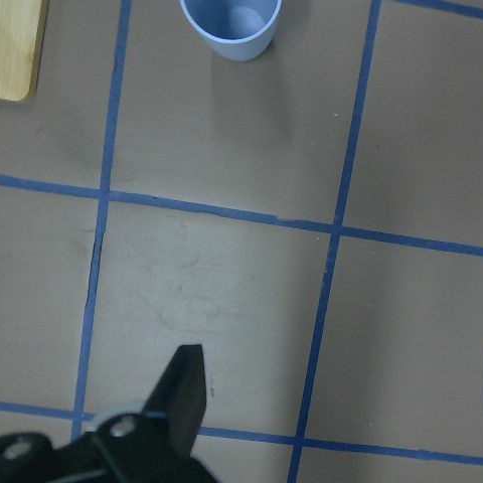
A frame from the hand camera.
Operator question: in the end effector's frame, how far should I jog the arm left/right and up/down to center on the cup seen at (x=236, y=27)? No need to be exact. The gripper should go 9 cm to the left and 18 cm up.
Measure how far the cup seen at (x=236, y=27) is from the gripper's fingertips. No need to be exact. It measures 40 cm.
